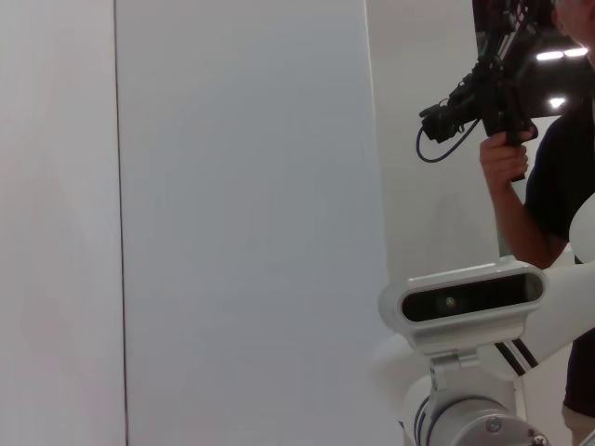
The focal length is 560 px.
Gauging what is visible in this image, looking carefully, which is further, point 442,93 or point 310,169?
point 442,93

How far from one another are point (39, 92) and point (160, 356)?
0.39 m

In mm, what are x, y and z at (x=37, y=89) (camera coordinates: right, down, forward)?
(-295, -159, 667)

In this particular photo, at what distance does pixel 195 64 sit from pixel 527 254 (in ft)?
2.30

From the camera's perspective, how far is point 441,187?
1.68 metres

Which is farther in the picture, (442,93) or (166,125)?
(442,93)

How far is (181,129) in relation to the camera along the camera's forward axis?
84.5cm

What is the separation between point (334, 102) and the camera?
82.3 centimetres

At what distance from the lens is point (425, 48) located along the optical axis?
178.2 centimetres

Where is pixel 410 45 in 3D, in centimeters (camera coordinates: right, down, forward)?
(37.4, -56.5, 178.9)

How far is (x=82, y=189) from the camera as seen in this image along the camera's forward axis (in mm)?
752

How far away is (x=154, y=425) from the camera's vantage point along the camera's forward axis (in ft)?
2.68

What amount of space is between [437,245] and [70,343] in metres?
1.20

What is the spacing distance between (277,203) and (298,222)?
42mm

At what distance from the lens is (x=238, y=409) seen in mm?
804

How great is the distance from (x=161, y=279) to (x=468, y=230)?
1092 mm

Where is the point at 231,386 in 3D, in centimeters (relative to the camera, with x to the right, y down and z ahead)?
(-8.6, 22.8, 80.8)

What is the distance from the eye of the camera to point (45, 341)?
0.65 metres

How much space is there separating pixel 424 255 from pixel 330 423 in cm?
96.5

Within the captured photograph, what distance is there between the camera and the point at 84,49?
2.560ft
